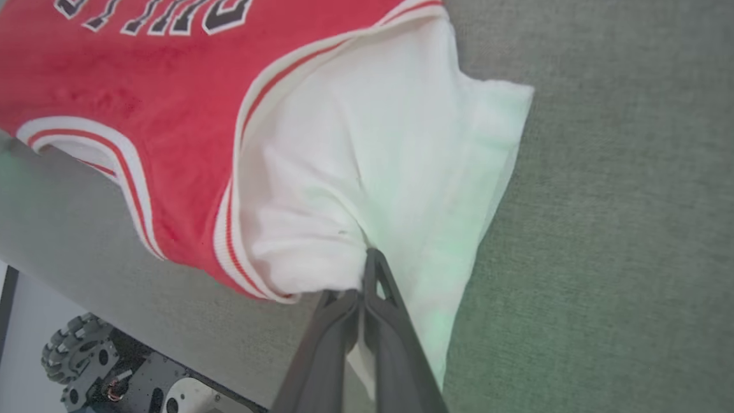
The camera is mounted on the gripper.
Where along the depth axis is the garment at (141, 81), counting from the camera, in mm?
165 millimeters
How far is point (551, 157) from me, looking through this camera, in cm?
12 centimeters
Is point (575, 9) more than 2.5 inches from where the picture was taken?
yes
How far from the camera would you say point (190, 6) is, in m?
0.16 meters
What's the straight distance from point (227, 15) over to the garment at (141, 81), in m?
0.06 meters
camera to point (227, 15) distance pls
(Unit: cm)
15 centimeters
